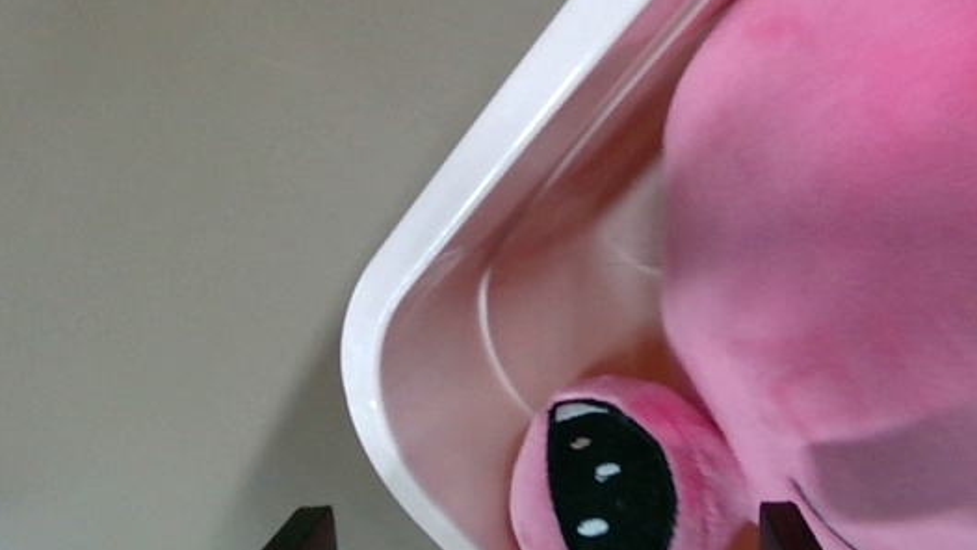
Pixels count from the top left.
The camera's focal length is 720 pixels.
Input: Compute the left/right, up/down and forward/back components of the move to the pink toy seen at (x=924, y=158), in the hand frame. Answer in inches. No need to be exact. Don't use digits.
Output: three inches to the right, three inches up, one inch back
Input: Give me the fingertip distance to the box seen at (x=511, y=285). Answer in inches. No need to be exact. Don't use digits.
Output: three inches
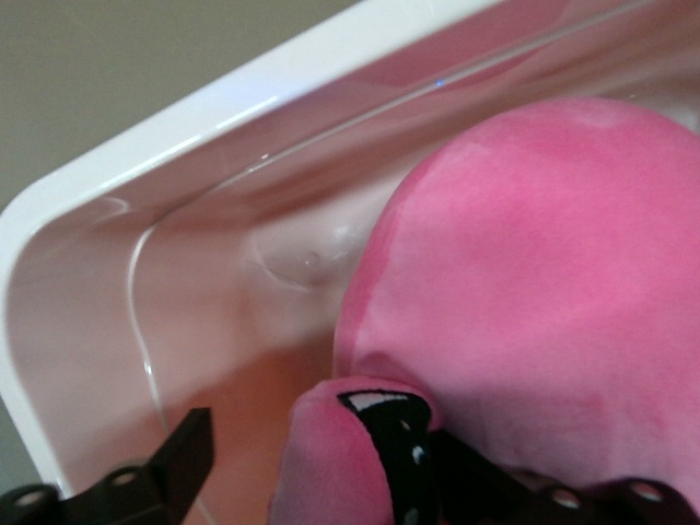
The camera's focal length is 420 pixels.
Input: Give me the fingertip distance to the pink toy seen at (x=523, y=294). Answer in inches. No need to be exact. Don't use digits.
Output: three inches
